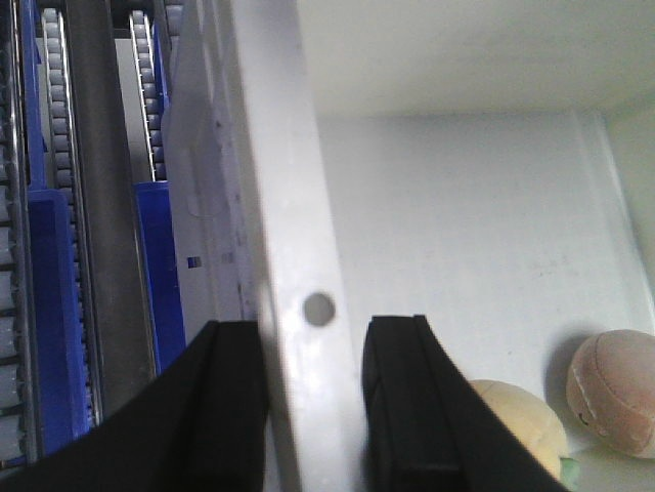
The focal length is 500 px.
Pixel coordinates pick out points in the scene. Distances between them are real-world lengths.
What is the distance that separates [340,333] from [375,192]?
0.871 feet

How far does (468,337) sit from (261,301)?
0.281 m

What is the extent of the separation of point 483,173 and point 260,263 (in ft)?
1.057

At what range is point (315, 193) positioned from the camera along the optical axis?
106mm

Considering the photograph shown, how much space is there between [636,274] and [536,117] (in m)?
0.154

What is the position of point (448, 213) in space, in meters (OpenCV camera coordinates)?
(0.098, -0.007, 0.370)

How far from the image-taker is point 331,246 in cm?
10.3

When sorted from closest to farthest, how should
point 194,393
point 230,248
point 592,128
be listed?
point 194,393 < point 230,248 < point 592,128

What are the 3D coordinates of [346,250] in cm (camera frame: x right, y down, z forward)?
(2.2, 1.9, 34.6)

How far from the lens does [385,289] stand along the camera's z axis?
342 millimetres

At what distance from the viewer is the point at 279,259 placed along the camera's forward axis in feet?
0.326

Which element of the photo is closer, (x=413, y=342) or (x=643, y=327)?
(x=413, y=342)

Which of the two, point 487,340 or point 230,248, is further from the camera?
point 487,340

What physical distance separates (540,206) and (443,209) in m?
0.091

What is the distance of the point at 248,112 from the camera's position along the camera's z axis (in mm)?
109

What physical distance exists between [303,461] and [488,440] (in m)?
0.033

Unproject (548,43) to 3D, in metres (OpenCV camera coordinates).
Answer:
(0.143, -0.110, 0.311)

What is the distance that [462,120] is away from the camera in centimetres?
38.7

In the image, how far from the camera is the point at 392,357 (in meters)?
0.094

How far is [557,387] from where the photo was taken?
35.8cm

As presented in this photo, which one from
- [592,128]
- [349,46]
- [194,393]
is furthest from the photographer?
[592,128]

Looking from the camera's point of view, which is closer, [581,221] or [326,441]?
[326,441]

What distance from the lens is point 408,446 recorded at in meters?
0.074
